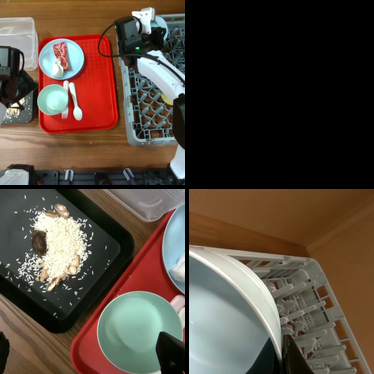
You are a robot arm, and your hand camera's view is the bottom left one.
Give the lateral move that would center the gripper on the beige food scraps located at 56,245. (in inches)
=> Close to 1.6 inches to the left.
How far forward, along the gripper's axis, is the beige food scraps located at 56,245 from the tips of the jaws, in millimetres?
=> I'd say 190 millimetres.
